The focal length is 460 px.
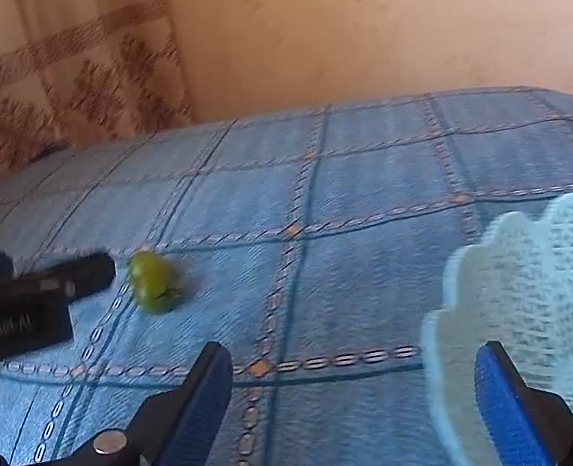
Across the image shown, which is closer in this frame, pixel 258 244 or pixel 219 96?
pixel 258 244

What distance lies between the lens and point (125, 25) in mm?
1044

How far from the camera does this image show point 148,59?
43.33 inches

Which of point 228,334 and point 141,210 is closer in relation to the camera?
point 228,334

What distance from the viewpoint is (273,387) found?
9.21 inches

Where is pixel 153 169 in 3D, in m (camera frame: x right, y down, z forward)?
(-0.151, -0.070, 0.501)

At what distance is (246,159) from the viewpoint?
475mm

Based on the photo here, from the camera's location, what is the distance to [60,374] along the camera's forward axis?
27.3 centimetres

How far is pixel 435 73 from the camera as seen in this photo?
1059mm

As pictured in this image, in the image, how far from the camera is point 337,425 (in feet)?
0.67

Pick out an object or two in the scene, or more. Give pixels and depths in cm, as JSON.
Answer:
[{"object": "green fruits", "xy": [153, 277], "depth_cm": 30.1}]

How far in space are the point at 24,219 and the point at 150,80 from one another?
0.77m

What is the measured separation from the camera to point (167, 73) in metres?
1.13

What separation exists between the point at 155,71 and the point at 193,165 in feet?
2.50

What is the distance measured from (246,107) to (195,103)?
149 mm

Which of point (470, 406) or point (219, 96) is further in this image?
point (219, 96)

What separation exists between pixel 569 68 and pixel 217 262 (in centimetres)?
107.4

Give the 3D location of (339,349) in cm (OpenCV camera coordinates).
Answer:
(2.8, 6.3, 24.4)
